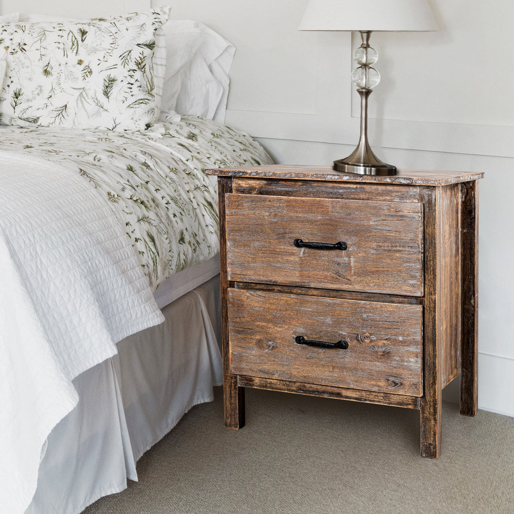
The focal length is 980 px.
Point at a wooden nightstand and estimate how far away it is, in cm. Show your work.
Position in the image: (349, 287)
Edges: (220, 235), (474, 338)
Apparent size = √((474 − 220)² + (338 − 235)²) = 274 px
Physical size ≈ 64.5 cm
Distance from the camera = focal length × physical size / apparent size = 980 × 64.5 / 274 = 230.7 cm
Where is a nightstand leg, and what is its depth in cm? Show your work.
Position in the image: (469, 298)
Edges: (469, 183), (469, 413)
Apparent size = 413 − 183 = 230 px
Physical size ≈ 58.4 cm
Distance from the camera = focal length × physical size / apparent size = 980 × 58.4 / 230 = 248.8 cm
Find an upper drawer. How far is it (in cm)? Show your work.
Position in the image: (327, 223)
Edges: (227, 234), (421, 251)
Apparent size = √((421 − 227)² + (251 − 234)²) = 195 px
Physical size ≈ 45.2 cm
Distance from the camera = focal length × physical size / apparent size = 980 × 45.2 / 195 = 227.2 cm
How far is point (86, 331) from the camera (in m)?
1.98
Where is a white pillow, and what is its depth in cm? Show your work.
Position in the image: (196, 70)
Edges: (191, 20), (199, 115)
Apparent size = √((199 − 191)² + (115 − 20)²) = 95 px
Physical size ≈ 28.8 cm
Distance from the camera = focal length × physical size / apparent size = 980 × 28.8 / 95 = 297.1 cm
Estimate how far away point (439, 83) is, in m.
2.62
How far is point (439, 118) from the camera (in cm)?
263.9
